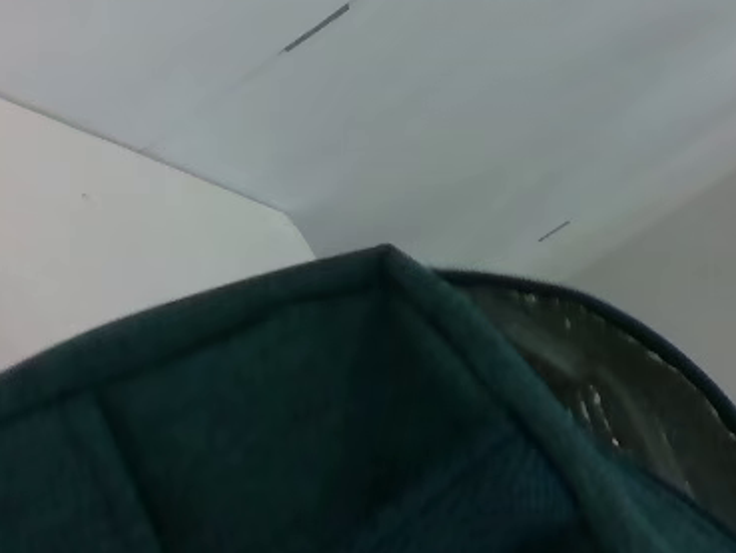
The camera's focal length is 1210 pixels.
Input: closest to cam between pixel x=354, y=58 and pixel x=142, y=30?
Output: Pixel x=142, y=30
Input: What's the front-to-back distance from pixel x=62, y=320 to pixel x=497, y=214, relative to the camera? Roughly is fine.
Output: 69 centimetres
Input: I want to know how far pixel x=354, y=58 is from pixel x=62, y=320. Roughly is fine.
Output: 28 centimetres
Input: I want to know how far pixel x=140, y=254 is from the camera. Roughly is fine.
Output: 62 centimetres
Input: Using depth, how far is pixel x=96, y=222 from pixel x=497, y=214? Roughly is fine.
Output: 66 centimetres
Input: Is it pixel x=256, y=220 or pixel x=96, y=222 that's closer to the camera?
Output: Pixel x=96, y=222
Input: In three-dimensional space, how far apart are pixel x=140, y=254 and pixel x=256, y=220? Roughly is fine.
Output: 21 centimetres
